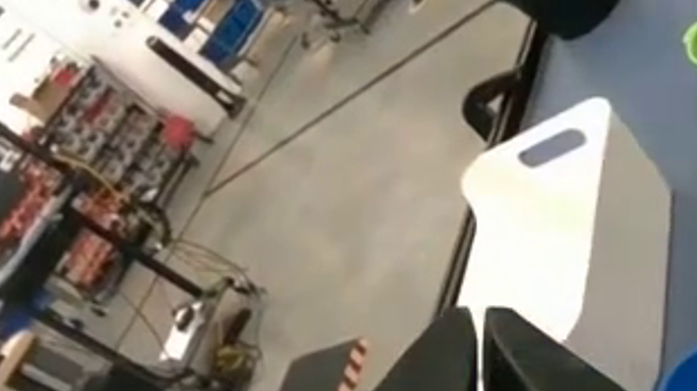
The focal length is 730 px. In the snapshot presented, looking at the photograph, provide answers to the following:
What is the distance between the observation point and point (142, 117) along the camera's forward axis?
565.1 cm

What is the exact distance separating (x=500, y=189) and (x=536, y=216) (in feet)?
0.11

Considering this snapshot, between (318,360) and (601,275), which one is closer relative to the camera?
(601,275)

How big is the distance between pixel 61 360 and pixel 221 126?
121.99 inches

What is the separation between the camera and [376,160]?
3.69 meters

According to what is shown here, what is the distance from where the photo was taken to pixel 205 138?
5.91m

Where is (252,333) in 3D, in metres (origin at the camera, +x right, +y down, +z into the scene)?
(-0.461, 0.680, 3.614)

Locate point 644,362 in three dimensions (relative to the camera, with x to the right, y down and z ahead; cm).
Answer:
(16.7, 9.4, 39.5)

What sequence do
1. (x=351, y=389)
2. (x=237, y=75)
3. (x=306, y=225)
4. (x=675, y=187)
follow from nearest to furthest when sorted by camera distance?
(x=675, y=187)
(x=351, y=389)
(x=306, y=225)
(x=237, y=75)

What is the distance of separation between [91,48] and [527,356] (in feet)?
19.11

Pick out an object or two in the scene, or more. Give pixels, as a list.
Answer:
- basket (572, 239)

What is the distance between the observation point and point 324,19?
559.3 centimetres

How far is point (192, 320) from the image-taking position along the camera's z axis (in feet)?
11.94

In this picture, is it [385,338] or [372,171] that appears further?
[372,171]

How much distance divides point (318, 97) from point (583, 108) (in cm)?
483.2

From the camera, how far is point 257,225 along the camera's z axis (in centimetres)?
458.1

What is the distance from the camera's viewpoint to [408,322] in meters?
2.54

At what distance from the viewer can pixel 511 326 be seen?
94 millimetres
